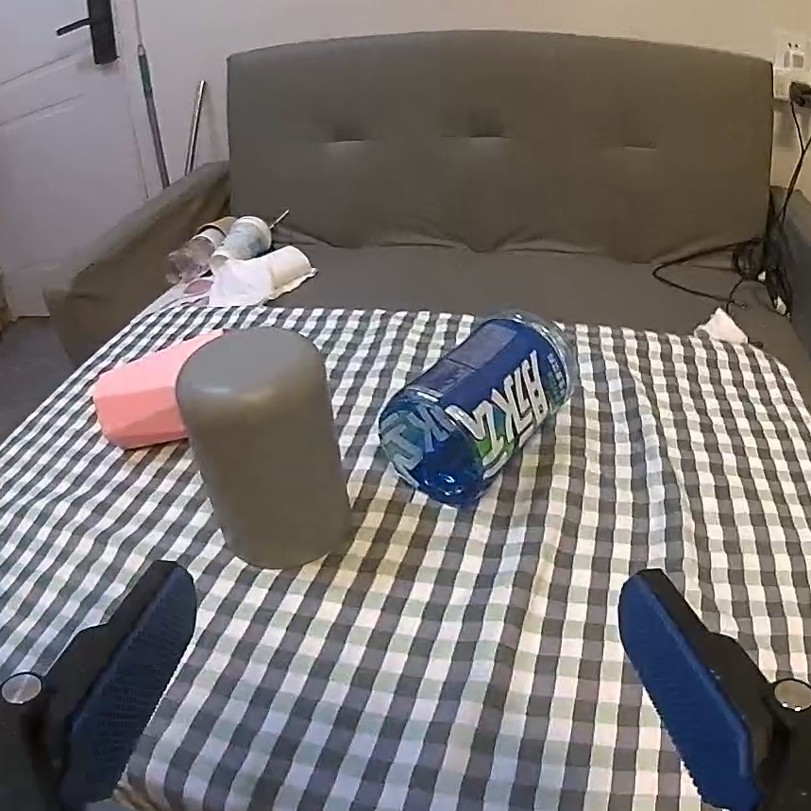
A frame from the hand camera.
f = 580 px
Measure longest side of the blue bottle. [cm]
Answer:
11.9
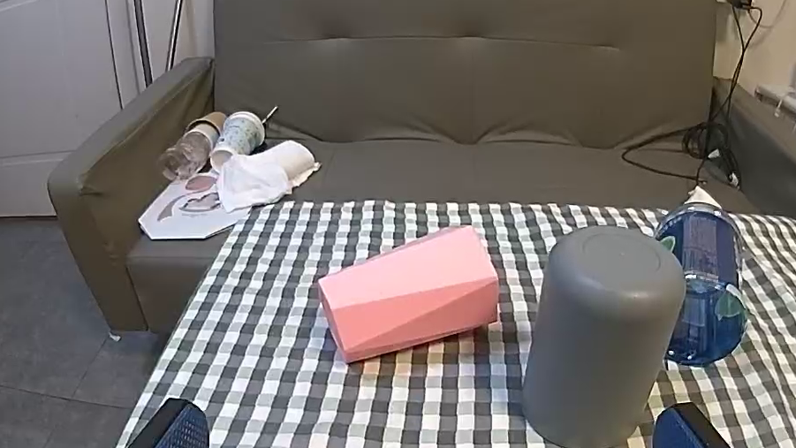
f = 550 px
Measure longest side of the pink box. [cm]
Answer:
9.8
